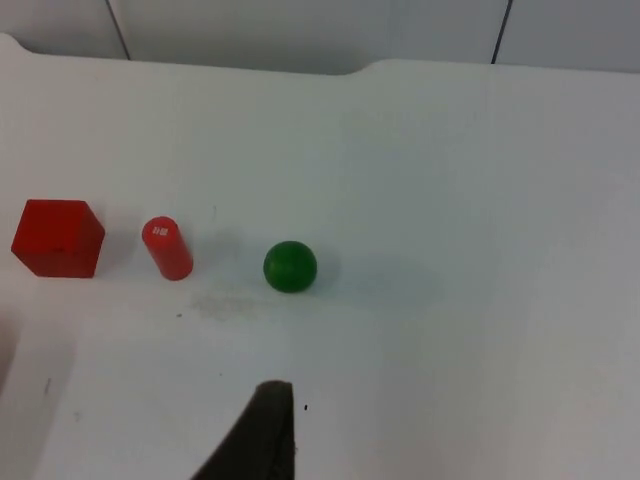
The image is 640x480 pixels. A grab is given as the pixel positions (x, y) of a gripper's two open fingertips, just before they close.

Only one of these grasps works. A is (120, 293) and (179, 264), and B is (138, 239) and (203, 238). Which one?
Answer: B

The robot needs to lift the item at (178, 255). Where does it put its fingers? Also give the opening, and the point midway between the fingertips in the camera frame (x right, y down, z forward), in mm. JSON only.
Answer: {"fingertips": [[139, 263], [197, 238]], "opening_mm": 51, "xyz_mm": [-124, -5, 506]}

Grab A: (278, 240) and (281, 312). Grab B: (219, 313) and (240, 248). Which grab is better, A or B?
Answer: A

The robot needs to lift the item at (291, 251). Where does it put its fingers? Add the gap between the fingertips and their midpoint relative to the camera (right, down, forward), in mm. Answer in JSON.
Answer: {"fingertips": [[252, 280], [329, 269]], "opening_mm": 65, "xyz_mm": [-24, 15, 517]}

